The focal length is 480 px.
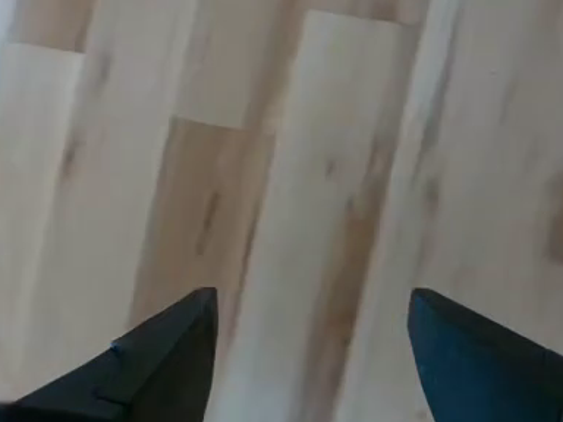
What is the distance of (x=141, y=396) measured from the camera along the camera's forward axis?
0.059 metres

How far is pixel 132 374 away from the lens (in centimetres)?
6.5

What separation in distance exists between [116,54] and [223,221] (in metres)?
0.084

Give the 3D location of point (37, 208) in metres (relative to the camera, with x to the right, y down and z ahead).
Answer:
(-0.104, -0.001, 0.201)

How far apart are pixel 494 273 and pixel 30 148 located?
193 millimetres

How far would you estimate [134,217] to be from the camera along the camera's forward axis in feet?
0.633

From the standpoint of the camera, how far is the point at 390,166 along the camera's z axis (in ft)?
0.579

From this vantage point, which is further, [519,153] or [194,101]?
[194,101]

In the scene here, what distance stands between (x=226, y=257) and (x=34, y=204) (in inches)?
3.46

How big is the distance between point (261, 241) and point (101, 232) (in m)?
0.068

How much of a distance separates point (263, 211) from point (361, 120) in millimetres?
50

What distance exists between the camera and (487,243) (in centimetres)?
16.9

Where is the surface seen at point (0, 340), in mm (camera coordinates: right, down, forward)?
(-122, 56, 201)

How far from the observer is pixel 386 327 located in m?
0.174

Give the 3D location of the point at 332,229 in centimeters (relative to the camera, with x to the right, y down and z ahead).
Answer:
(1.9, 0.7, 17.9)

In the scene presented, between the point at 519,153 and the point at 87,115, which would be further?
the point at 87,115

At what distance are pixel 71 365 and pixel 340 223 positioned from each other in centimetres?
12.7

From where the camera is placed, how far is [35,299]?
19.9 centimetres

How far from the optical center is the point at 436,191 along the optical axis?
173 mm

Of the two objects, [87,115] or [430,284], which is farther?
[87,115]

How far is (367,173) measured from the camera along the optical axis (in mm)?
178
